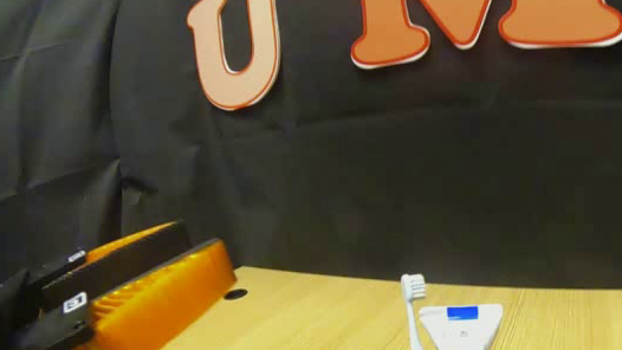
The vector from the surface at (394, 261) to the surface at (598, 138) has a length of 407 millimeters.
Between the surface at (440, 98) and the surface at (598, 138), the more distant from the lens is the surface at (440, 98).
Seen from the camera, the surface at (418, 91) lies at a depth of 537 millimeters.
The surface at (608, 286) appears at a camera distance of 410 millimeters.
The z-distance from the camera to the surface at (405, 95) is 551 millimeters.
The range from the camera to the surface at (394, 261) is 631 millimeters.
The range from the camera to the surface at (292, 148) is 705 millimeters.
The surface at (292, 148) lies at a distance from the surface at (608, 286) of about 602 millimeters.
